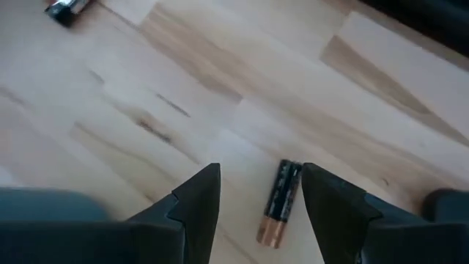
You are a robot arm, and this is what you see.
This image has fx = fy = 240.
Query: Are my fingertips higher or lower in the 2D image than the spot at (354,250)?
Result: higher
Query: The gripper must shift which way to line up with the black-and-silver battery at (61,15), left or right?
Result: left
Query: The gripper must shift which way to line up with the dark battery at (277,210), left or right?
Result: right
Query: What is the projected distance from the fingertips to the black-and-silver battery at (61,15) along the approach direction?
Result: 8.6 centimeters
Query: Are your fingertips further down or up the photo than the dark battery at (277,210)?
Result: up
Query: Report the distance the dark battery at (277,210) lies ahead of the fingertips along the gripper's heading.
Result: 1.4 centimeters
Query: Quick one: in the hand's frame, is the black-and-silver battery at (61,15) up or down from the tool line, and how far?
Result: up: 7.5 centimeters
